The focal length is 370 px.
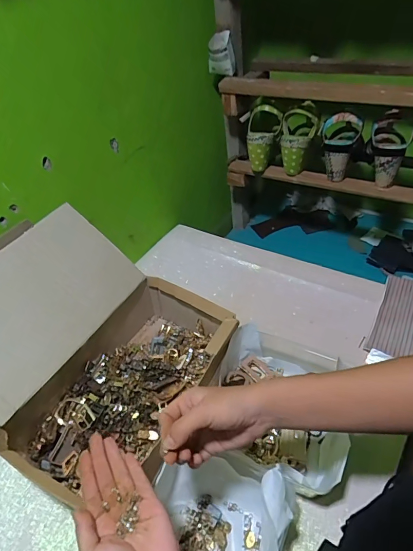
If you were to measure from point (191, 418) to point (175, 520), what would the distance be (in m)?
0.223

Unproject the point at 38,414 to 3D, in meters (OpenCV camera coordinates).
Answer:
(-0.252, 0.208, 0.559)

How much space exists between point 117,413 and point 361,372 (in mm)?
358

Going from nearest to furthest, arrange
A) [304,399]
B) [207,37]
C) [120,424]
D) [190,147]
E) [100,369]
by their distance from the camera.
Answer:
1. [304,399]
2. [120,424]
3. [100,369]
4. [207,37]
5. [190,147]

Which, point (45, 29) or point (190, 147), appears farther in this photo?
point (190, 147)

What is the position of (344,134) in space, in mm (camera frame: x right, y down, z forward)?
(337, -345, 909)

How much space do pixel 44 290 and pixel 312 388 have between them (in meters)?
0.438

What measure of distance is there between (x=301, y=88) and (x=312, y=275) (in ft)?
1.243

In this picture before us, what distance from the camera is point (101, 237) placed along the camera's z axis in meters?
0.655

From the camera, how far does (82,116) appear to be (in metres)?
0.674

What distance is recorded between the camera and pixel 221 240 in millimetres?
887

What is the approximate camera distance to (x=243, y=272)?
0.798 metres

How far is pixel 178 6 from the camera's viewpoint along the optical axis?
75.8 centimetres

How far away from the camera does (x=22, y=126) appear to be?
569 millimetres

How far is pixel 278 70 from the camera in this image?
894 mm

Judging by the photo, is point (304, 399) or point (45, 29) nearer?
point (304, 399)

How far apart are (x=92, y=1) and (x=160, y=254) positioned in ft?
1.581

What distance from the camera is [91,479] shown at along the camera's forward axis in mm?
364

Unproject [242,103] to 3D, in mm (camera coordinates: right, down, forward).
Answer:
(84, -400, 863)

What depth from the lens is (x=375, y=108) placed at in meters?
0.726

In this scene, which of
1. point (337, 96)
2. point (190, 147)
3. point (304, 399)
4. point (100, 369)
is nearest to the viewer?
point (304, 399)

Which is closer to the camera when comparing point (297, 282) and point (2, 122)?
point (2, 122)

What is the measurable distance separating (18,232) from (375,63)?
0.806m
